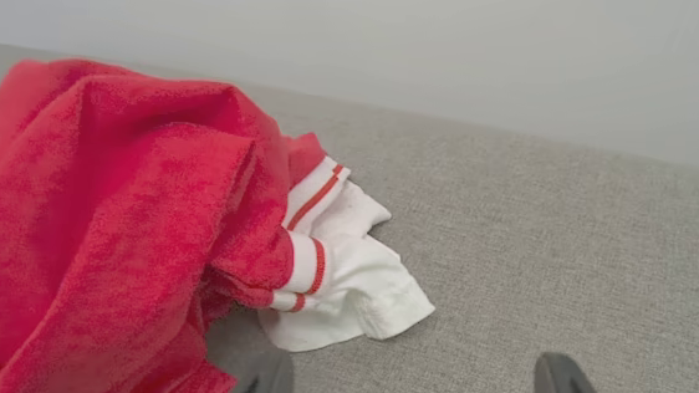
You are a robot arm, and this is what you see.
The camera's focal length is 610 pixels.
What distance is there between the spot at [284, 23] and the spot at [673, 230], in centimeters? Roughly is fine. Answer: 44
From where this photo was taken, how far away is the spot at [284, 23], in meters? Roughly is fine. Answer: 0.63
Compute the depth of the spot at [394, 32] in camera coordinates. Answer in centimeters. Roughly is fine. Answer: 59
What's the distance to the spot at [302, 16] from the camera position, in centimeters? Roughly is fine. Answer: 62
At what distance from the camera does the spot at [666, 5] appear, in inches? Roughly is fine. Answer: 19
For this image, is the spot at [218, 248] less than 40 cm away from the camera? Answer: Yes
